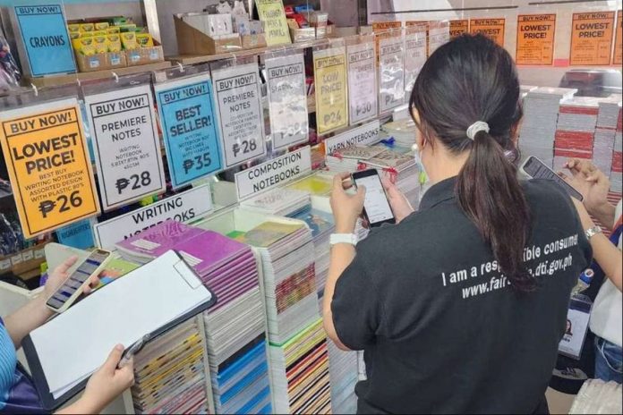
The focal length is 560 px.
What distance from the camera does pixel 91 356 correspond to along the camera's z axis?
50.1 inches

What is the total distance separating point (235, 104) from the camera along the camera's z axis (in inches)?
79.8

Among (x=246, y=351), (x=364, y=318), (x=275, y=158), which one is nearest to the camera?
(x=364, y=318)

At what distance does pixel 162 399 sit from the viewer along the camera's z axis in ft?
5.02

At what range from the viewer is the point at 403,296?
1.05 metres

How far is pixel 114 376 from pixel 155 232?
590 mm

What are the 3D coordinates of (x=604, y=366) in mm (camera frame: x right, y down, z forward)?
(720, 390, 1370)

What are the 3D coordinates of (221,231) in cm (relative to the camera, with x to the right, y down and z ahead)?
(-32, 8, 199)

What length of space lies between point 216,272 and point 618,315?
1023 millimetres

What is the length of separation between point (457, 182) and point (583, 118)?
0.93 metres

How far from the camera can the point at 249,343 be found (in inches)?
72.6

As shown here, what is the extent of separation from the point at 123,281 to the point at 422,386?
74 centimetres

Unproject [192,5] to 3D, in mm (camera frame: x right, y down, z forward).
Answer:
(-756, -1276, 3527)

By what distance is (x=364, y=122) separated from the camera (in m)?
2.68

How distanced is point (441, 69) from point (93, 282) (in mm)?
981

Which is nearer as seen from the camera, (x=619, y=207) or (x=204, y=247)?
(x=619, y=207)

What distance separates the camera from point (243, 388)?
6.06ft

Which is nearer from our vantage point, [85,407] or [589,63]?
[85,407]

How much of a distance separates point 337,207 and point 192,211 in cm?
66

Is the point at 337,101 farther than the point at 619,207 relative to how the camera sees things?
Yes

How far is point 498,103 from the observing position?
1.09 m

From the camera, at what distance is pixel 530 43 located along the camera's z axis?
1.95 metres

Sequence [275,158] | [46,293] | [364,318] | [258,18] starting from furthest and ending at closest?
[258,18]
[275,158]
[46,293]
[364,318]
